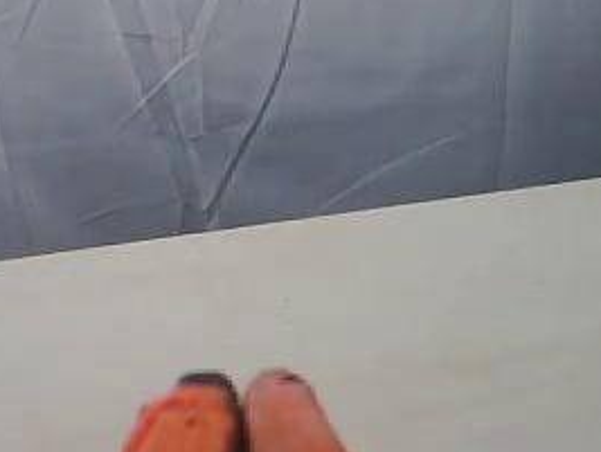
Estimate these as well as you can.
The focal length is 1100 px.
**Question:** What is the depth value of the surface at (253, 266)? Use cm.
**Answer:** about 72.1 centimetres

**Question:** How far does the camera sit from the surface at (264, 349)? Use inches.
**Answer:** about 25.6 inches

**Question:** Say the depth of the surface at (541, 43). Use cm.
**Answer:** about 88.6 centimetres

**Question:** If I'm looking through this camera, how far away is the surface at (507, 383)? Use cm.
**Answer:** about 62.7 centimetres

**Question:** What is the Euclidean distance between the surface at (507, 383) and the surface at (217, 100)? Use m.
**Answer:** about 0.349 metres

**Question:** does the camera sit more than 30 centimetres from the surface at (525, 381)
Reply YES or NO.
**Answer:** YES

